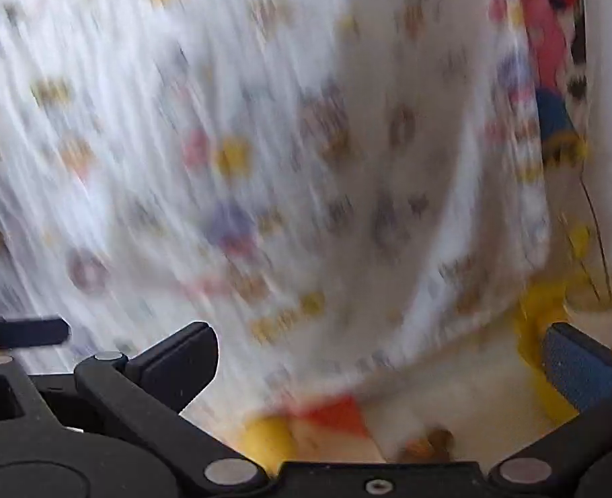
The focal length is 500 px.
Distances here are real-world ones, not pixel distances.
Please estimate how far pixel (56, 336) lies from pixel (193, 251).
0.135 m

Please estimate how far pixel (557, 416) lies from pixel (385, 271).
0.234 m

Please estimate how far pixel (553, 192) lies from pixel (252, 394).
0.362 m

